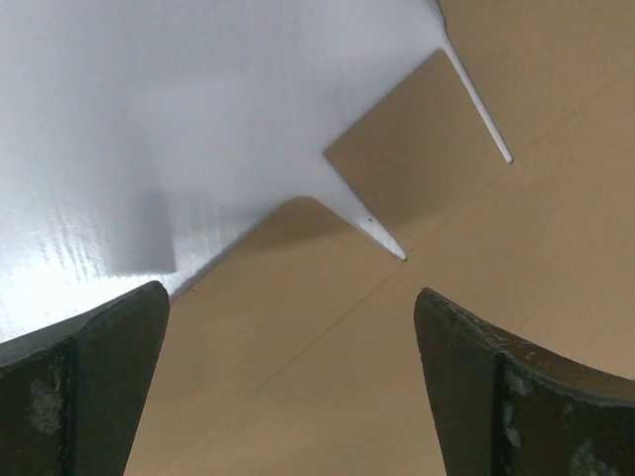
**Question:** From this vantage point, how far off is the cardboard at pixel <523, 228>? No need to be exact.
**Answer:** 189mm.

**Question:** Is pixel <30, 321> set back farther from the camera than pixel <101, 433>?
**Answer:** Yep.

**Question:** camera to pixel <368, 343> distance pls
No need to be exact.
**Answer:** Depth: 196mm.

